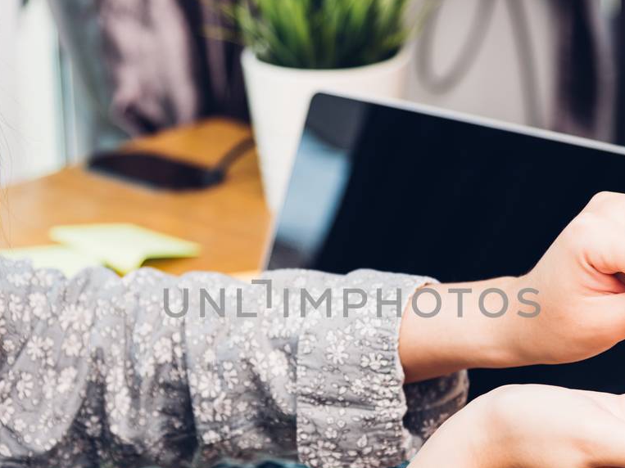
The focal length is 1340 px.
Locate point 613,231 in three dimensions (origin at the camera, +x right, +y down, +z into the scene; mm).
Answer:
(163, -2, 723)

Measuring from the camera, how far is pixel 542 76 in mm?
1563

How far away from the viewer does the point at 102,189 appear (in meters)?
1.46

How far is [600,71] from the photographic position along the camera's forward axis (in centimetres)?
151

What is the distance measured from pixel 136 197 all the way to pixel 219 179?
10cm

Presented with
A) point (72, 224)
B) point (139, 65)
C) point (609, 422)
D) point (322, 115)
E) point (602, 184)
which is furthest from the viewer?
point (139, 65)

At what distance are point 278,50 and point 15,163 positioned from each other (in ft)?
2.07

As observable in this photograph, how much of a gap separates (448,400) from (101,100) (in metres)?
0.93

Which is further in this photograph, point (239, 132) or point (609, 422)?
point (239, 132)

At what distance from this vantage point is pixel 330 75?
52.2 inches

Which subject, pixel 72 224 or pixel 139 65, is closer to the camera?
pixel 72 224

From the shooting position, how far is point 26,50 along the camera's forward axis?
1827mm

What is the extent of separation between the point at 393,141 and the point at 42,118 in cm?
93

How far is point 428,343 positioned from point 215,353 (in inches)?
5.4

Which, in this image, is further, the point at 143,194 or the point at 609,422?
the point at 143,194

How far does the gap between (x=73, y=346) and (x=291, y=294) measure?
14 centimetres

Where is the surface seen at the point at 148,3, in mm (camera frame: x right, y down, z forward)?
(-194, -273, 1610)

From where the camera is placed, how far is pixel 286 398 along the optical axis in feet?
2.70

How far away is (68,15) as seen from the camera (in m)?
1.61

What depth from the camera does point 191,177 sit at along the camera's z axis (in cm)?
147

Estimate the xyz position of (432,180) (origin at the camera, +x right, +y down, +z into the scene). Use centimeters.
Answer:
(9, -4, 102)

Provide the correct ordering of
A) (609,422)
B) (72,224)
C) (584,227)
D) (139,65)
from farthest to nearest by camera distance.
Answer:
(139,65) → (72,224) → (584,227) → (609,422)

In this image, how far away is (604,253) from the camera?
0.73 meters
